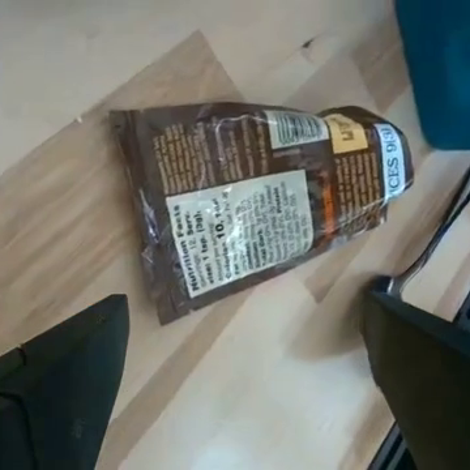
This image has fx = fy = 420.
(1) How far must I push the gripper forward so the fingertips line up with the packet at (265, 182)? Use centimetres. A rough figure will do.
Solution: 8 cm
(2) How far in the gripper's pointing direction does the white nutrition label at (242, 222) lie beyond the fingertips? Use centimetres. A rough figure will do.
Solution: 7 cm
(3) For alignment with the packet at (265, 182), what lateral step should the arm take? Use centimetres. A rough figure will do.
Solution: 1 cm to the right
